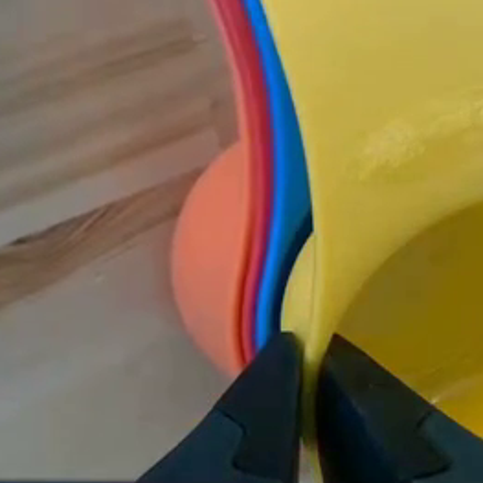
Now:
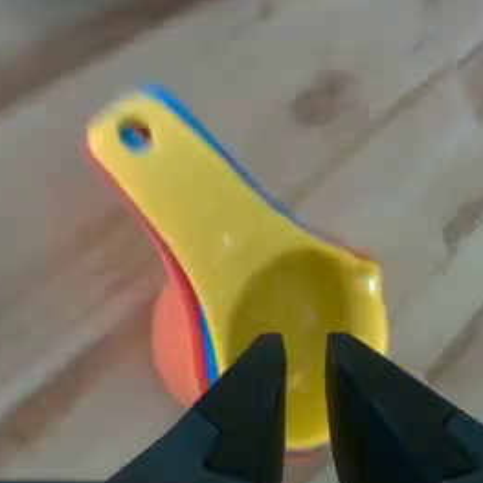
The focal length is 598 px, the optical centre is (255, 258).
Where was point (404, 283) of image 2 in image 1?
out of view
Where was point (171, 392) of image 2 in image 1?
[179, 310]
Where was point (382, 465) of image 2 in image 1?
on the gripper
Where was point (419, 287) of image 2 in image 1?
out of view
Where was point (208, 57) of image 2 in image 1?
out of view
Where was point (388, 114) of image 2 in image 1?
out of view
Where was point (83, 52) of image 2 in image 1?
out of view
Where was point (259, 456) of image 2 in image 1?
on the gripper
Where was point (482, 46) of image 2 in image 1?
out of view
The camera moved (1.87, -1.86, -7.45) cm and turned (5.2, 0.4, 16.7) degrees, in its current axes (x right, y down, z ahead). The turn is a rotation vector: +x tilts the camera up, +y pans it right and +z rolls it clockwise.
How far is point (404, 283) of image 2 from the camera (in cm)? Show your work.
In image 1: out of view, so can't triangulate
Depth by eye ≈ 31.9 cm
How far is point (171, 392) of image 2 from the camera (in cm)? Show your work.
In image 1: (179, 310)
Lens distortion: small
Without the rotation = (179, 310) rotated by (-5.2, -0.4, -16.7) degrees = (200, 385)
Disparity in x = 200 − 171 = 29 px
Pixels from centre = 200 − 255 = -55 px
Depth = (focal length × move right − pixels from centre × move ahead) ÷ disparity = (598 × 1.87 − (-55) × (-7.45)) ÷ 29 = (1118.26 − 409.75) ÷ 29 = 708.51 ÷ 29 = 24.4 cm
